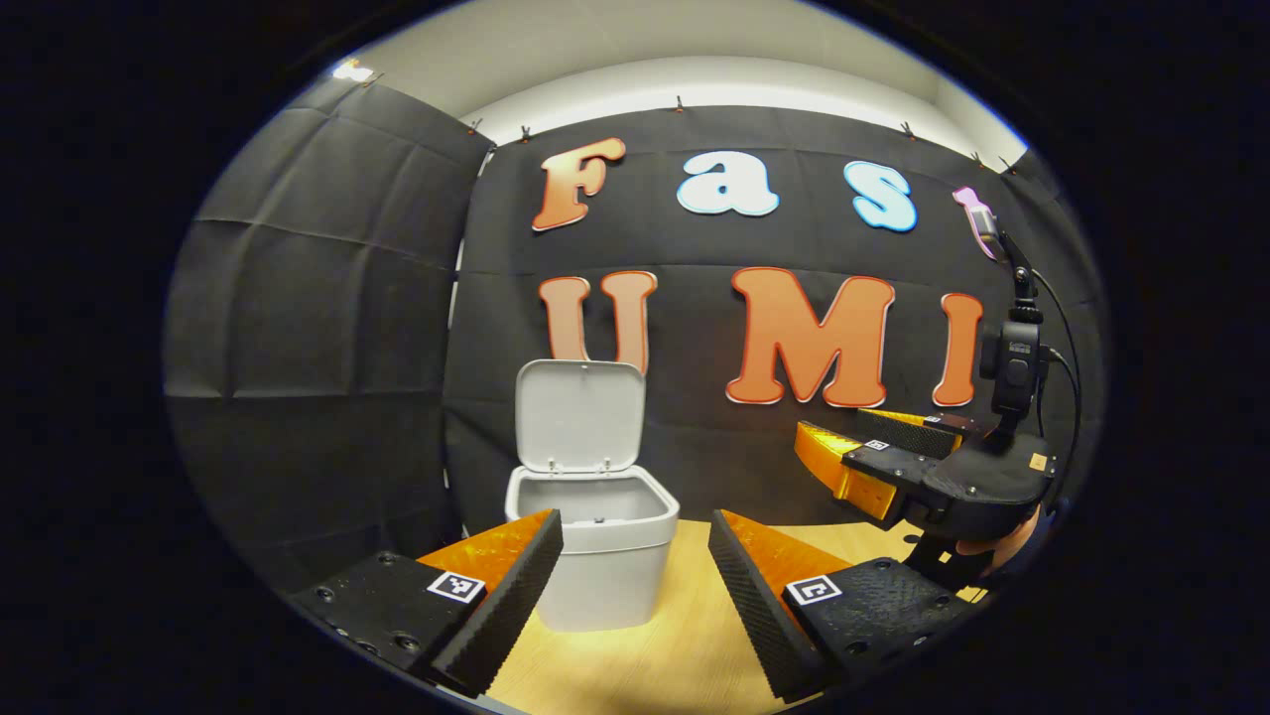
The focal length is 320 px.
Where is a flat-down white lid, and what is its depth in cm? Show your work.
Position in the image: (579, 395)
Edge pixels: (515, 416), (642, 416)
Apparent size = 642 - 515 = 127 px
Actual size: about 21.3 cm
Depth = focal length * actual size / apparent size = 320 * 21.3 / 127 = 53.7 cm
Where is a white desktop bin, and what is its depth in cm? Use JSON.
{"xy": [579, 475], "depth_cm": 51.5}
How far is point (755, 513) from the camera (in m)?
0.693
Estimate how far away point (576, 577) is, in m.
0.320
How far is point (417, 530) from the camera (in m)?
0.649
